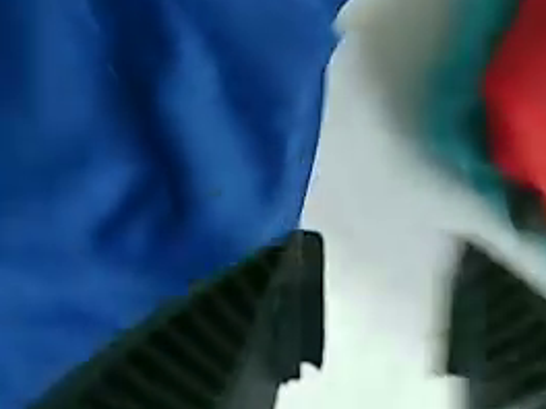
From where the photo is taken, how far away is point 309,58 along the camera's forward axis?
25.0 cm

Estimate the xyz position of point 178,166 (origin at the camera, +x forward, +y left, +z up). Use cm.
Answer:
(24.2, 2.4, 1.0)

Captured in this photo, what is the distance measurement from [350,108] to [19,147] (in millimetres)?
87

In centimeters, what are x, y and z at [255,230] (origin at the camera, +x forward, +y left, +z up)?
(24.4, 0.4, -0.7)

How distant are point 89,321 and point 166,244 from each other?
0.084ft

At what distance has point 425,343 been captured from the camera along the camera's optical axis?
0.25 m

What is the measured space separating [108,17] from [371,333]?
0.11 metres

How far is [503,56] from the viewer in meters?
0.22

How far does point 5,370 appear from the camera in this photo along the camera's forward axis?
0.754 ft

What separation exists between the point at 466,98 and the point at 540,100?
0.03m

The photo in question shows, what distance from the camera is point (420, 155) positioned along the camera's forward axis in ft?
0.85

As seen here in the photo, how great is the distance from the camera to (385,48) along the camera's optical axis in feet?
0.86

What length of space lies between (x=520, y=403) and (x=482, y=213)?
0.17 metres

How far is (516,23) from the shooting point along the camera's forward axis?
22.4cm

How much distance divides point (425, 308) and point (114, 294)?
0.08 meters

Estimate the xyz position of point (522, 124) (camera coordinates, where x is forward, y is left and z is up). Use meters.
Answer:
(0.209, -0.057, 0.018)

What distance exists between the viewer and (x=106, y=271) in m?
0.24

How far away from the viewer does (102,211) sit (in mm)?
239
